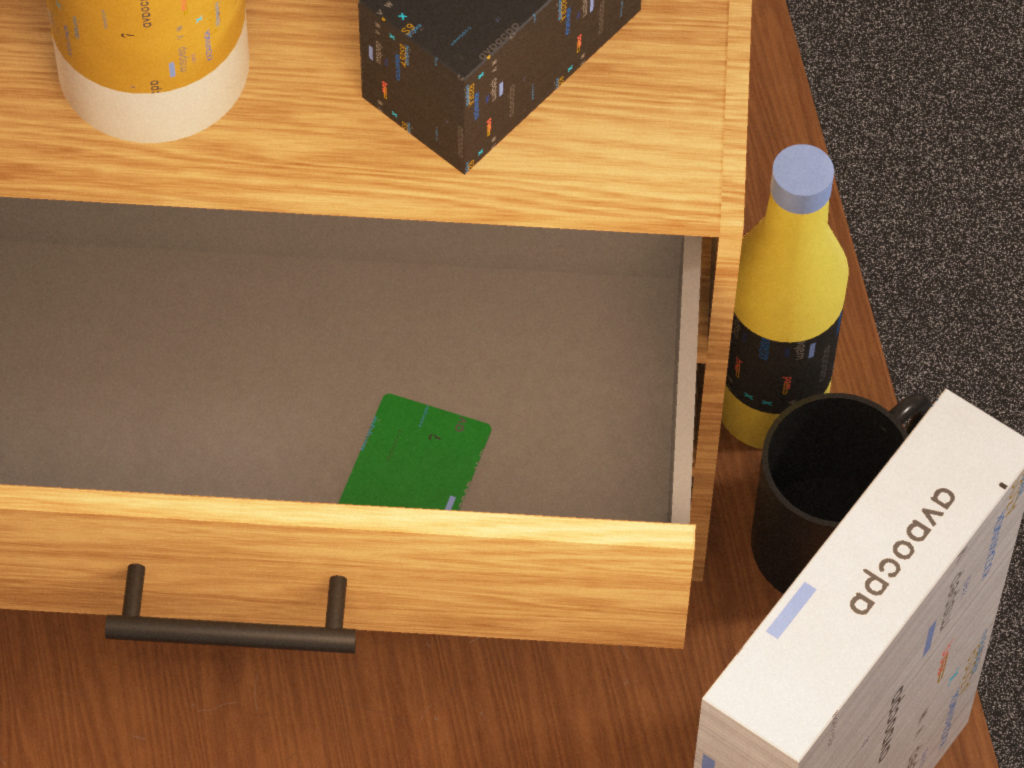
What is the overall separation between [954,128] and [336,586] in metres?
1.364

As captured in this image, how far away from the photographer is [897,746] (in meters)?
1.880

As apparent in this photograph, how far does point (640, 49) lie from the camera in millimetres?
1804

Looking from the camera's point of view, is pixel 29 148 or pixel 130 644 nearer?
pixel 29 148

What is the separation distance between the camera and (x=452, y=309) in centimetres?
186.3

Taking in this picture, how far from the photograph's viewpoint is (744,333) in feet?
6.605

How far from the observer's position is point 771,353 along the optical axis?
79.30 inches

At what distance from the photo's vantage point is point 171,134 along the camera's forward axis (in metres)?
1.772

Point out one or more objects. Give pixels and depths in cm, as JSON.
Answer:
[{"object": "bottle", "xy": [785, 299], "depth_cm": 197.4}]

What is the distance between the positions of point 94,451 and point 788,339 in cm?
38.4

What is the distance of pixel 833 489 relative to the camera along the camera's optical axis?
2086 millimetres

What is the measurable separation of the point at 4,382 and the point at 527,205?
10.64 inches

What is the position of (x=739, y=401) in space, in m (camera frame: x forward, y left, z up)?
(2.072, -0.121, -0.009)

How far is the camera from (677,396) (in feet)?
5.738

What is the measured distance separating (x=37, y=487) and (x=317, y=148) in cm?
20.6

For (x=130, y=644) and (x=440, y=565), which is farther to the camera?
(x=130, y=644)

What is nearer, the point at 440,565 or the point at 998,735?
the point at 440,565

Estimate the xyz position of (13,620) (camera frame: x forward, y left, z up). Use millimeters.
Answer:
(2047, 261, -124)
